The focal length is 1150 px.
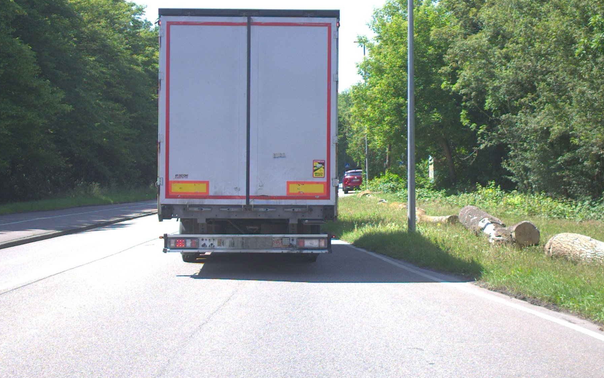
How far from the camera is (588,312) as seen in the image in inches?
466

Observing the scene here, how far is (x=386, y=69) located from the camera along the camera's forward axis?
175 ft

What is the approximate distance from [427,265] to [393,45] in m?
37.2

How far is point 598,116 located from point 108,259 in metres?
14.4

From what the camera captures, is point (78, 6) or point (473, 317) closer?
point (473, 317)

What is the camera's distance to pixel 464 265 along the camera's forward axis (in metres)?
17.0

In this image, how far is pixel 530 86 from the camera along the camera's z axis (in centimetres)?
4097

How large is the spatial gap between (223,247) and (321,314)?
4.09 metres

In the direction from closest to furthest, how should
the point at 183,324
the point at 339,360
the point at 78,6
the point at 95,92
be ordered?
the point at 339,360
the point at 183,324
the point at 78,6
the point at 95,92

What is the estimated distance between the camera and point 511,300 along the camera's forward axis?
1347cm

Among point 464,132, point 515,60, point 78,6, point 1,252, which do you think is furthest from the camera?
point 78,6

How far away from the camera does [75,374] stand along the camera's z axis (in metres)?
8.68

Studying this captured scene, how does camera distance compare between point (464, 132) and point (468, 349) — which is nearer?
point (468, 349)

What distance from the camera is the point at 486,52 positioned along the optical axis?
135 feet

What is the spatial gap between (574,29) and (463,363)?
21413mm

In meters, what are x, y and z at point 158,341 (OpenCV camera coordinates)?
(-1.28, 1.35, 10.24)

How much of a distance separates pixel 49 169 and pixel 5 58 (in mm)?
21069

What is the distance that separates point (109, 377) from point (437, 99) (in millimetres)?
47395

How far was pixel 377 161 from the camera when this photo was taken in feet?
198

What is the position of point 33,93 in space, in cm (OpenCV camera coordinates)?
(-1062, -374, 4530)

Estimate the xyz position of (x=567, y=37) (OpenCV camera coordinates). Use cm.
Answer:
(672, -382, 2913)

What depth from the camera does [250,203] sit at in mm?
15884
